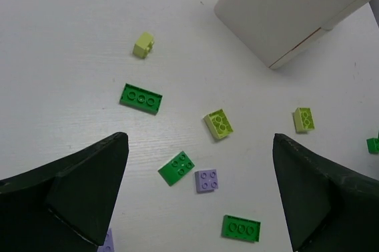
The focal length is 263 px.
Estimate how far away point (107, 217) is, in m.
0.12
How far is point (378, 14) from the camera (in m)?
0.85
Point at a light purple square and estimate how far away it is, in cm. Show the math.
Location: (207, 180)
Edge pixels: (205, 170), (207, 192)
Span in pixels = sqrt((207 - 205)^2 + (192 - 170)^2) = 22 px
Real span: about 3.5 cm
Depth = focal length * real span / span in pixels = 263 * 3.5 / 22 = 41.8 cm
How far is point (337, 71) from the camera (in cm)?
65.5
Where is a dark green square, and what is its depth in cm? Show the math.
Location: (177, 168)
Edge pixels: (163, 178), (189, 158)
Span in pixels = sqrt((189 - 163)^2 + (178 - 158)^2) = 33 px
Real span: about 5.0 cm
Depth = focal length * real span / span in pixels = 263 * 5.0 / 33 = 39.8 cm
